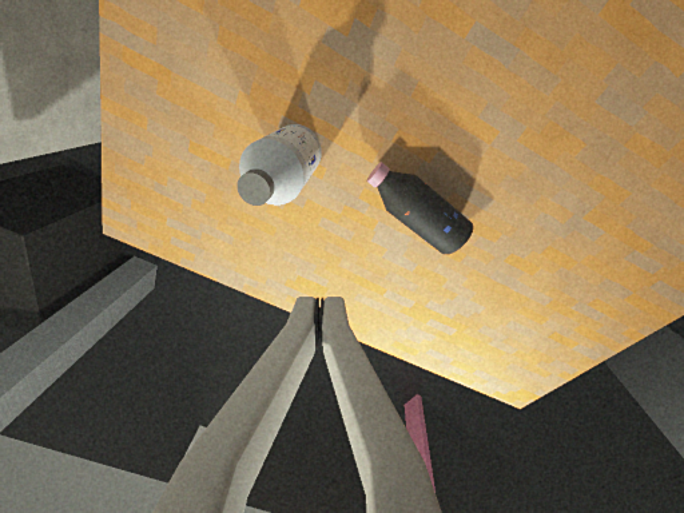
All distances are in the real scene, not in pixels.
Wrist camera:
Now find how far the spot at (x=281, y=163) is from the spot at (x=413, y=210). Approximately 6.9 inches.
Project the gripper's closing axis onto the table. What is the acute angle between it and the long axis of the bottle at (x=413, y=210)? Approximately 36 degrees.
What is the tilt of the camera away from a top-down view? Approximately 33 degrees.
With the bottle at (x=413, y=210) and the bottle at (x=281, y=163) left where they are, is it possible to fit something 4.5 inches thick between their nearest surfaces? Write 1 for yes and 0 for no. 0
